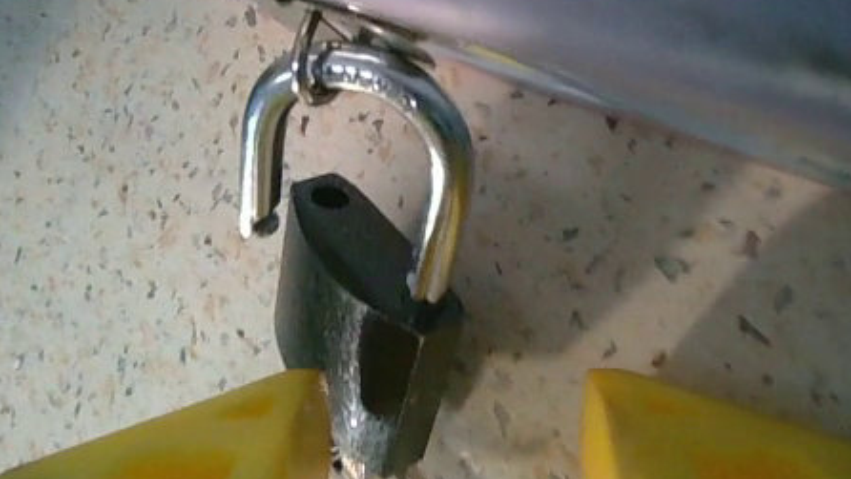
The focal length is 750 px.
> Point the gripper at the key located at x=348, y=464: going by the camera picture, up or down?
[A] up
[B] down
B
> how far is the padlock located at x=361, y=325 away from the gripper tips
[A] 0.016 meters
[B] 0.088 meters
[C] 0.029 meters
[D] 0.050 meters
A
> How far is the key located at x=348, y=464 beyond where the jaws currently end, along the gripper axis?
0.008 meters
